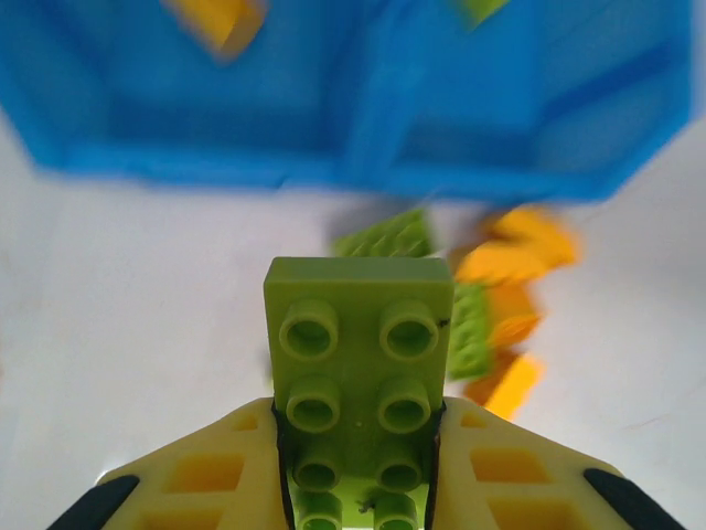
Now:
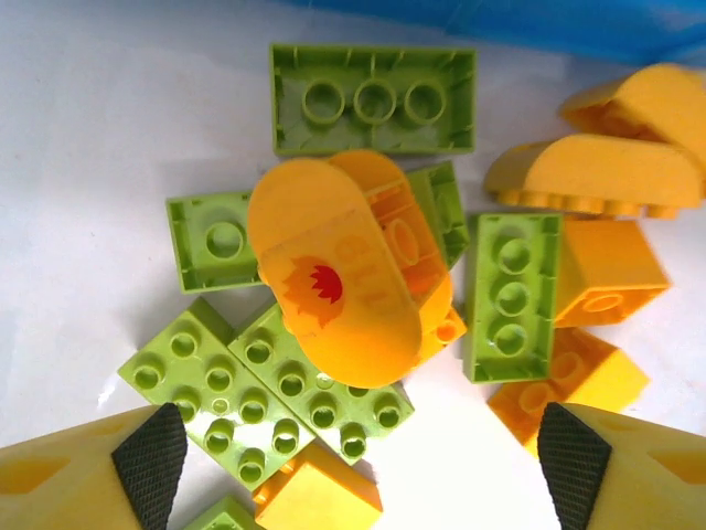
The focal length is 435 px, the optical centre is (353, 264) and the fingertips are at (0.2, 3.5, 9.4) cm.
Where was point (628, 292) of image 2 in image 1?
[524, 321]
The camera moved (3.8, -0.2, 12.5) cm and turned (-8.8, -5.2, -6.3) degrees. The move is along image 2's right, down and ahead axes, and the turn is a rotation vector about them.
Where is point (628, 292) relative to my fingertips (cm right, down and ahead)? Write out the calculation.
Same point in image 1: (524, 321)
Lens distortion: small
Corrected for the turn = (524, 321) rotated by (8.8, 5.2, 6.3) degrees = (565, 276)
Parallax in x = 565 - 628 = -63 px
Pixels from centre = 565 - 353 = 212 px
Depth = (focal length * move right - pixels from centre * move ahead) / parallax = (435 * 3.8 - 212 * 12.5) / (-63) = (1653 - 2650) / (-63) = -997 / (-63) = 15.8 cm
Right of the camera = (x - centre x) * depth / focal length = (628 - 353) * 15.8 / 435 = 10.0 cm
Down from the camera = (y - centre y) * depth / focal length = (292 - 264) * 15.8 / 435 = 1.0 cm
Offset = (right, down, depth) - fingertips = (10.0, 1.0, 15.8) - (0.2, 3.5, 9.4) = (9.8, -2.5, 6.4) cm
Between the fingers? no
